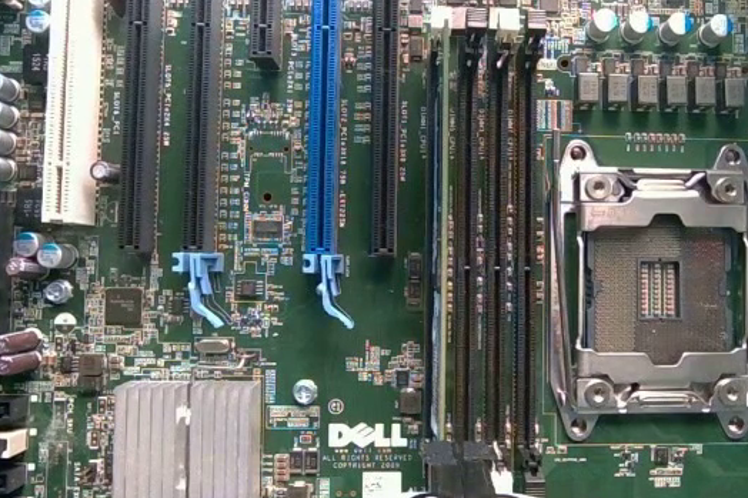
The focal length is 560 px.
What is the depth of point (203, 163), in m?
0.189
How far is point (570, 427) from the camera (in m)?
0.194
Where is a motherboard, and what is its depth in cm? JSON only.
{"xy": [371, 190], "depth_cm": 19.5}
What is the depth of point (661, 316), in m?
0.196
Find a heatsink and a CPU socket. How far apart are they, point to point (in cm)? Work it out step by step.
Heatsink: pixel (184, 435), depth ≈ 18.1 cm
CPU socket: pixel (657, 283), depth ≈ 19.6 cm
Gap in the image plane ≈ 16.7 cm
Depth gap = 19.6 − 18.1 = 1.5 cm
Total distance = √(gap in the image plane² + depth gap²) = √(16.7² + 1.5²) = 16.8 cm
